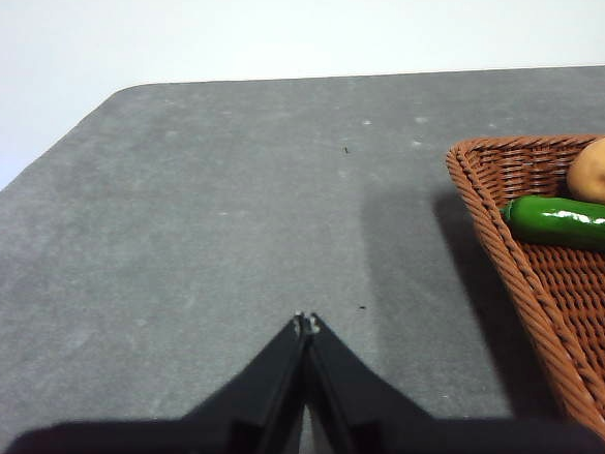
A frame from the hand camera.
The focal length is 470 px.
Input: Tell me the distance from the viewpoint to the spot at (217, 315).
Output: 0.304 m.
Input: What's the distance from my viewpoint to the spot at (51, 212)?
Output: 0.429 m.
Input: The spot at (386, 273) or the spot at (34, 383), which one's closer?
Output: The spot at (34, 383).
Input: Please report the distance between the lens and the spot at (76, 421).
Output: 0.244 m.
Input: What's the distance to the spot at (409, 297) from the camera position?
Output: 0.309 m.
